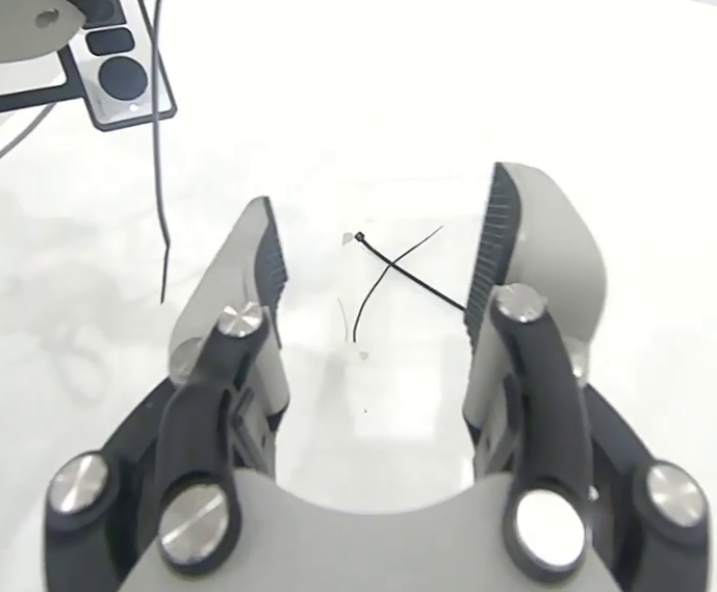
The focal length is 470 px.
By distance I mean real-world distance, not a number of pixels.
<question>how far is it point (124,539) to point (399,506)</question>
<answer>Approximately 0.187 m.</answer>
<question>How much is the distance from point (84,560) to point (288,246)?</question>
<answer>Approximately 0.237 m.</answer>
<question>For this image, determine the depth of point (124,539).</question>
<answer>Approximately 0.074 m.</answer>
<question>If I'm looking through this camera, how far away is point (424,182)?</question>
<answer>Approximately 0.296 m.</answer>
